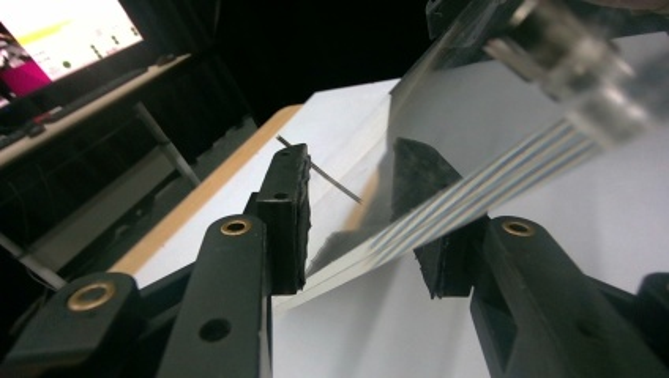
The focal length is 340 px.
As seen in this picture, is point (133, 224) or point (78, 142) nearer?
point (78, 142)

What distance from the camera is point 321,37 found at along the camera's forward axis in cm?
122.1

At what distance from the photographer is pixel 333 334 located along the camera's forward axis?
9.54 inches

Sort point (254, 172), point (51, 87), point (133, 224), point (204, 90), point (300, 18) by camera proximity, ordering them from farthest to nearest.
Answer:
point (204, 90) > point (133, 224) > point (51, 87) > point (300, 18) > point (254, 172)

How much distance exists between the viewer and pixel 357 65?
1188 millimetres

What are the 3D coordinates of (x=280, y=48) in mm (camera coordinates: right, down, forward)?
(-223, -577, 1392)

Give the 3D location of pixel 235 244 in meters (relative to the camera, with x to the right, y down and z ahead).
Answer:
(-0.021, 0.012, 0.073)

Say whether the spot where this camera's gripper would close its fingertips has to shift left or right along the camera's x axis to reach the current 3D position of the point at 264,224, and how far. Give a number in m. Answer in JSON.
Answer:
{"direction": "left", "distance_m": 0.022}

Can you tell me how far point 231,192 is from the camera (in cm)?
47.2

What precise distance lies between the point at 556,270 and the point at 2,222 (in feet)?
6.274

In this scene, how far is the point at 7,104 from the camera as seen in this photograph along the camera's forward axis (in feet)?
4.485

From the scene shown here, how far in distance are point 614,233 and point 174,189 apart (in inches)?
94.92

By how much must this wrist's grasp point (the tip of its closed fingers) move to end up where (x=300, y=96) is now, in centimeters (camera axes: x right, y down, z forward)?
(-15.5, -40.3, 139.9)

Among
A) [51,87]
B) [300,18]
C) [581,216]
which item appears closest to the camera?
[581,216]

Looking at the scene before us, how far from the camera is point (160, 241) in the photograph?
1.569ft

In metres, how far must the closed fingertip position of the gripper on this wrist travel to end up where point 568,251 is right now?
0.199

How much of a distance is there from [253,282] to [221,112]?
9.219ft

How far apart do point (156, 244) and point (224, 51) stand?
1.211m

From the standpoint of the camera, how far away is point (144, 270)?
398 millimetres

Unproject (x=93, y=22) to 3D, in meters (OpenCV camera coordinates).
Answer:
(-1.102, -0.763, 1.553)

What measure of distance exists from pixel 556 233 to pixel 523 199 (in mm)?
43

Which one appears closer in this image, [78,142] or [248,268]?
[248,268]

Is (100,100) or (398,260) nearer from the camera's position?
(398,260)

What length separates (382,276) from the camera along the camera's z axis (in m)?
0.268

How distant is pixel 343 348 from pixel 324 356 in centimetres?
1.4

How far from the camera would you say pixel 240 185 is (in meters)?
0.482

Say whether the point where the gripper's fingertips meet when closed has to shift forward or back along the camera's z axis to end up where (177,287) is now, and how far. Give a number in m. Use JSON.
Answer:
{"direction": "back", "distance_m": 0.036}
